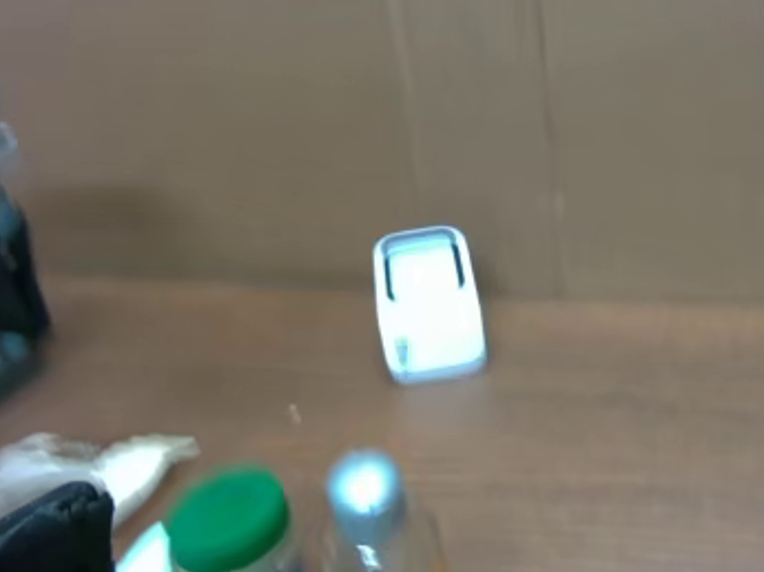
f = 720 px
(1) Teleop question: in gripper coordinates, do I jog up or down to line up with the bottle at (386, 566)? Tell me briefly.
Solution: Move the gripper down.
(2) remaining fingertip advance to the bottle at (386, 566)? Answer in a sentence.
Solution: The axial distance from the jaws to the bottle at (386, 566) is 15.5 cm.
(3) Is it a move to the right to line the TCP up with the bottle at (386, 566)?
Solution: No
